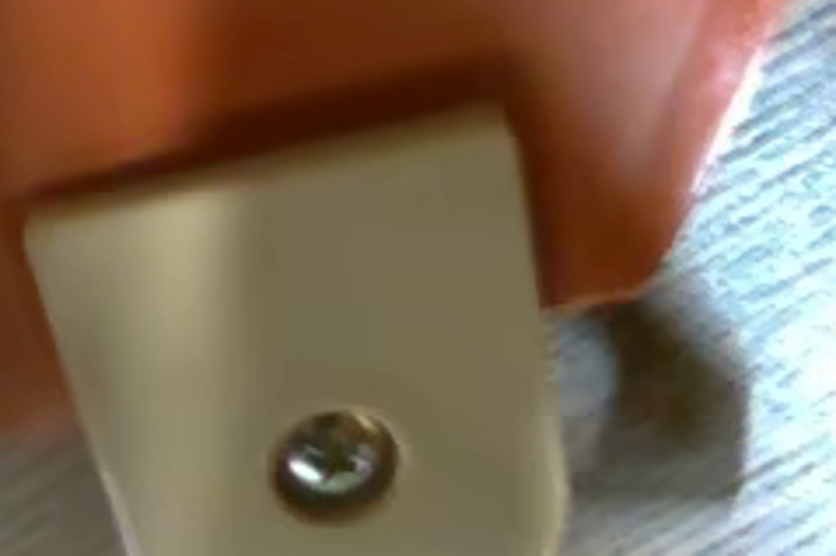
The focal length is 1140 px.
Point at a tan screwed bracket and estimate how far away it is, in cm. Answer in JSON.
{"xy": [292, 288], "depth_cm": 7.9}
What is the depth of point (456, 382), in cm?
8.2
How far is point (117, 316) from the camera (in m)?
0.079
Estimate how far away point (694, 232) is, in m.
0.098
